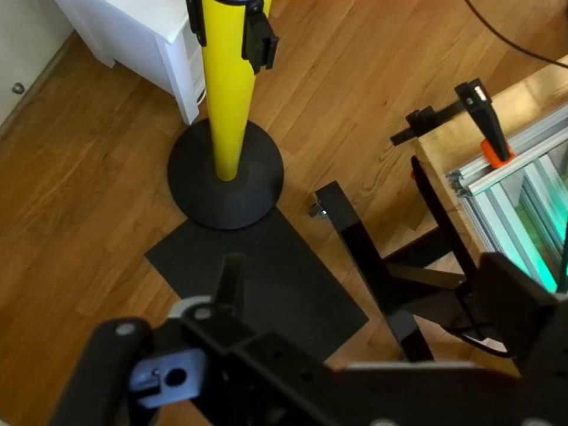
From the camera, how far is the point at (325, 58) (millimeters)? Roughly 1390 mm
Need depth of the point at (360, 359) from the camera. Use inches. Roughly 54.0 in
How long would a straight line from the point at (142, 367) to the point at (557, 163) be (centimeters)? Roughly 57.7 cm
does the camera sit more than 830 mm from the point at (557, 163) No
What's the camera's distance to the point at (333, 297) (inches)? Roughly 54.0 in
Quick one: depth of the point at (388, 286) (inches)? Roughly 48.9 in
